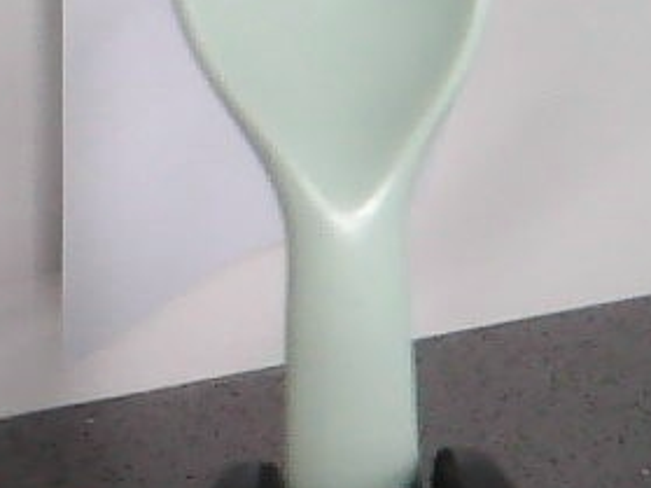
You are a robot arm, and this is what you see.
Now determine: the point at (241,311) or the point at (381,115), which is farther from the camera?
The point at (241,311)
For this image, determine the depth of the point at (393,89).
4.9 in
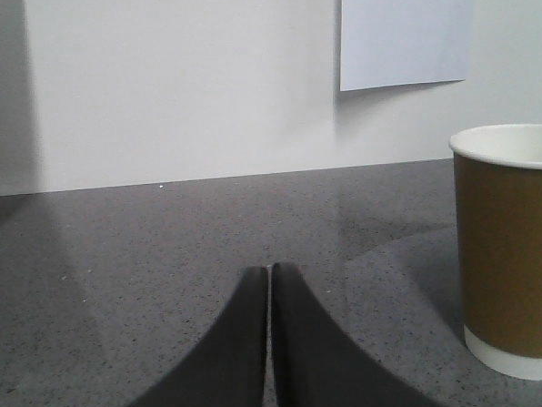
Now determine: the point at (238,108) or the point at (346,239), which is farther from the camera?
The point at (238,108)
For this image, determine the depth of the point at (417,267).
15.0 in
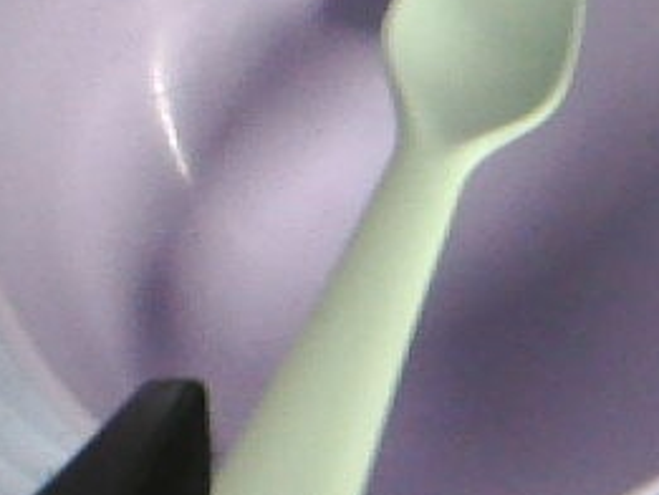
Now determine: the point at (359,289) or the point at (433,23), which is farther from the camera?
The point at (433,23)
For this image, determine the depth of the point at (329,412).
6.3 in
